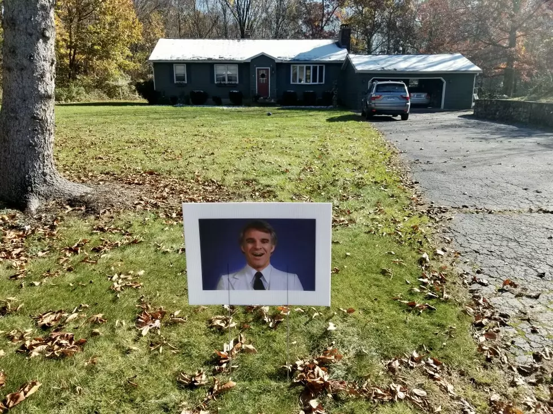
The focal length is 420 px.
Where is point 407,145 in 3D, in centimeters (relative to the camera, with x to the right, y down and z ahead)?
(379, -178, 1230)

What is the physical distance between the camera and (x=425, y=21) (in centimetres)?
4384

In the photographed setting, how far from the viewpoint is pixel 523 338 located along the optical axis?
3.22 meters

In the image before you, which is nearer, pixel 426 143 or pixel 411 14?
pixel 426 143

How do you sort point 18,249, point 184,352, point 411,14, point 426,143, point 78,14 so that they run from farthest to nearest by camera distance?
point 411,14, point 78,14, point 426,143, point 18,249, point 184,352

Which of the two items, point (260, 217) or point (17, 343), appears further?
point (17, 343)

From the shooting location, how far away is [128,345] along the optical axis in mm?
3184

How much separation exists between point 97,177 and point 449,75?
2569 cm

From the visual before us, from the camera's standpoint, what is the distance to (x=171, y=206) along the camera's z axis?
630 cm

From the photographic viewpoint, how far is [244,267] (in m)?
2.60

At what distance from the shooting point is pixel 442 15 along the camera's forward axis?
40.2 m

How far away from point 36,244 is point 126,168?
3.87 meters

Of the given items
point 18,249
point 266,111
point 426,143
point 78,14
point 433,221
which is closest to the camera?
point 18,249

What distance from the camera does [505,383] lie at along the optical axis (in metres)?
2.78

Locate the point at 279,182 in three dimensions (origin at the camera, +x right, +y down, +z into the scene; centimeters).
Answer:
(5, -43, 758)

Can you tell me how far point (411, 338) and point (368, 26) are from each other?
1918 inches

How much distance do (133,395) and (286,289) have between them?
120cm

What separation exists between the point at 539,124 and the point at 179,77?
22.8 meters

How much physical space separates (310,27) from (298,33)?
6.93 feet

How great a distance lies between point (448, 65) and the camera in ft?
91.8

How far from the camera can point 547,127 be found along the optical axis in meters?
16.2

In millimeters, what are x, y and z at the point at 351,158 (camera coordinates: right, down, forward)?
(1754, -1138, 9945)

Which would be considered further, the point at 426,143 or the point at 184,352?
the point at 426,143
